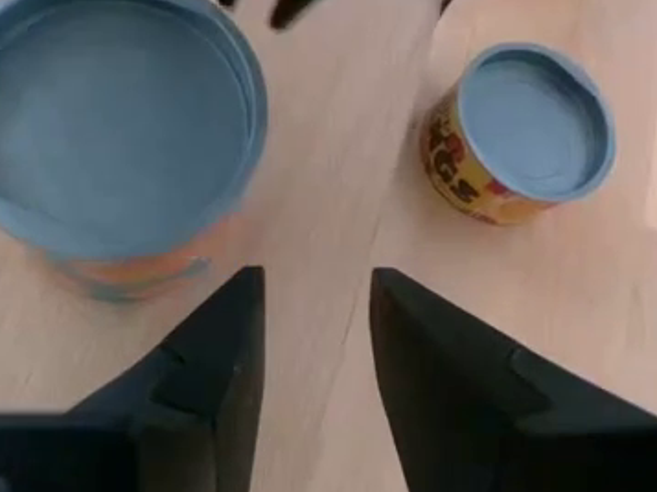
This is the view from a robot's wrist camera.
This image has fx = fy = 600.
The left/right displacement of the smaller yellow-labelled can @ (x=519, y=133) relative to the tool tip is 3.5 in right.
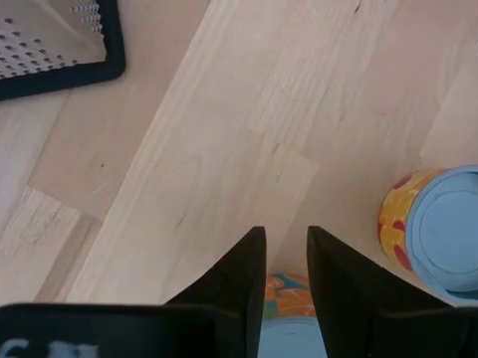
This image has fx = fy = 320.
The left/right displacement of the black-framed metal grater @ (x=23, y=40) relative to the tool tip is 4.2 in left.
